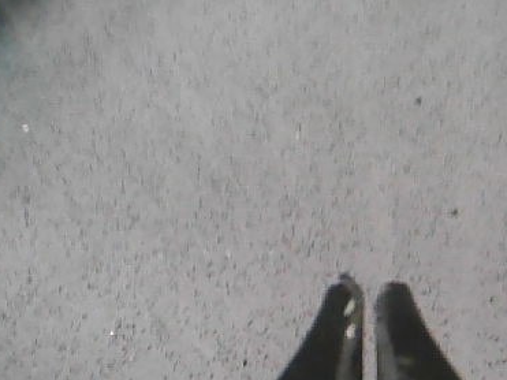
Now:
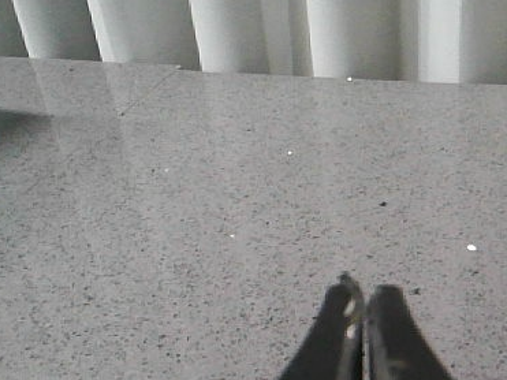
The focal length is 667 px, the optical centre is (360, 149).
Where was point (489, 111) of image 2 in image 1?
out of view
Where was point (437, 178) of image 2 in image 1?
[476, 64]
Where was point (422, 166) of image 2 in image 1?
[459, 47]
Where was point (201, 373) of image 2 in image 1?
[252, 306]
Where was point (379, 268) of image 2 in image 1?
[416, 184]
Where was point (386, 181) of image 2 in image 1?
[420, 68]
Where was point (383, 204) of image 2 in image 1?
[418, 100]
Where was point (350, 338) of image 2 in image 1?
on the gripper
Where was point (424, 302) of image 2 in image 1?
[461, 227]
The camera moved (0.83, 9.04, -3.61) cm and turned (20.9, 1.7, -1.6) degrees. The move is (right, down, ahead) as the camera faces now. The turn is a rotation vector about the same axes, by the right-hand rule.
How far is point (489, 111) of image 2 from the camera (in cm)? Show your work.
Match in image 1: out of view, so can't triangulate
Estimated depth ~ 57.7 cm
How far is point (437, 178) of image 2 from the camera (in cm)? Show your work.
Match in image 1: (476, 64)
Lens distortion: small
Without the rotation = (476, 64) rotated by (-20.9, -1.7, 1.6) degrees = (457, 314)
Shift in y = 314 - 178 = 136 px
Pixels from centre = 314 - 149 = 165 px
Depth = (focal length * move down - pixels from centre * move ahead) / shift = (667 * 9.04 - 165 * (-3.61)) / 136 = (6029.68 - (-595.65)) / 136 = 6625.33 / 136 = 48.7 cm
